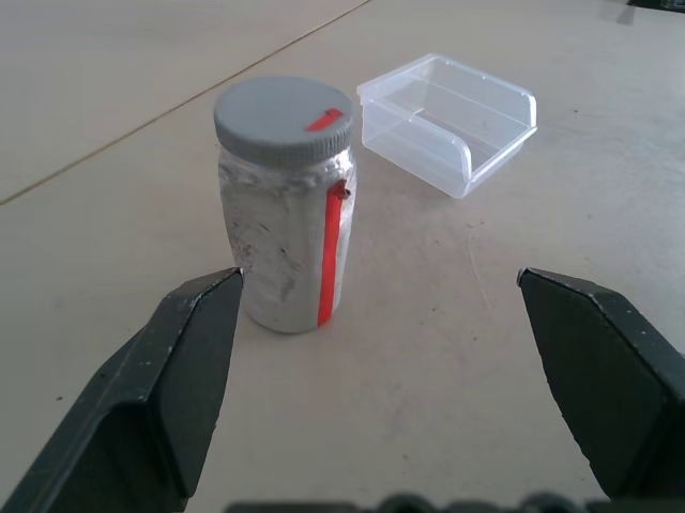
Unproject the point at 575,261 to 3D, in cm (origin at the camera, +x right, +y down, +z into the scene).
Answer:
(13.8, 0.2, 24.9)

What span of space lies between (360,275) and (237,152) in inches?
4.37

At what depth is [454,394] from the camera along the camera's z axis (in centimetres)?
18.4

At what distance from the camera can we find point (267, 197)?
145 millimetres

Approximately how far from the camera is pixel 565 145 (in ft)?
1.10

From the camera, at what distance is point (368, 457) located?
164 millimetres

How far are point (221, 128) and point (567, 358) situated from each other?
11.8cm

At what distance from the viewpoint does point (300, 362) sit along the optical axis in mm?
191

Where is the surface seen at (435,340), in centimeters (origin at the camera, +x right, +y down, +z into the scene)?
(4.5, 4.0, 20.4)

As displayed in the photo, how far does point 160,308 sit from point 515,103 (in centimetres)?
30.5

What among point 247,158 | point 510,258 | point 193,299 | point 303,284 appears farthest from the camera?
point 510,258

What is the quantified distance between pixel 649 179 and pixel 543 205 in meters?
0.10

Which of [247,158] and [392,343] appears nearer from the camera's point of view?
[247,158]

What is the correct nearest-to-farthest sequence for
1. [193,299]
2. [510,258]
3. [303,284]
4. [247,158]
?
[193,299] → [247,158] → [303,284] → [510,258]

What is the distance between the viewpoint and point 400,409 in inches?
7.03

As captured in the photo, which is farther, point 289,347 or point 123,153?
point 123,153

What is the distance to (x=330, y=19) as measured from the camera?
0.46 metres

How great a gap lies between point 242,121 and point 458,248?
0.15 meters

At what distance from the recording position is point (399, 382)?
18.8cm

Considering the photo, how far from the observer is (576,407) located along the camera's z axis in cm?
7.9

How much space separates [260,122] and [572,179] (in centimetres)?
25.8

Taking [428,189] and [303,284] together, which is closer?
[303,284]

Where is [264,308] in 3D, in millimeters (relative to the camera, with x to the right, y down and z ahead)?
(-35, 22, 188)
